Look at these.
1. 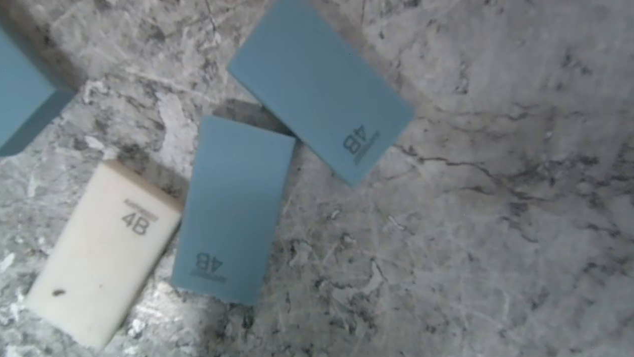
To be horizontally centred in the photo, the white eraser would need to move right.
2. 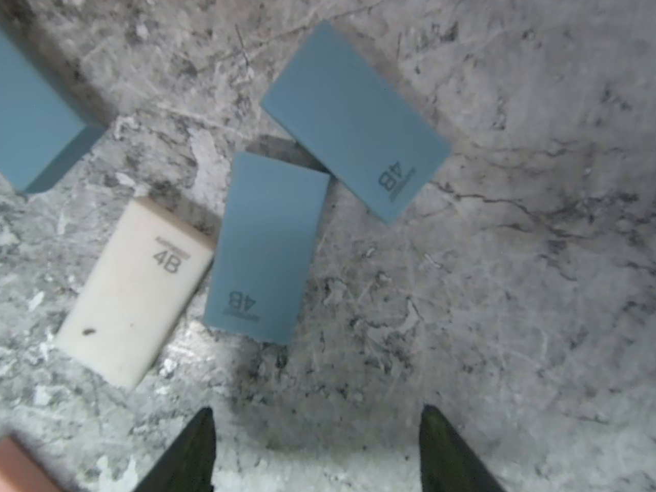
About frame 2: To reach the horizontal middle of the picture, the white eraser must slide right.
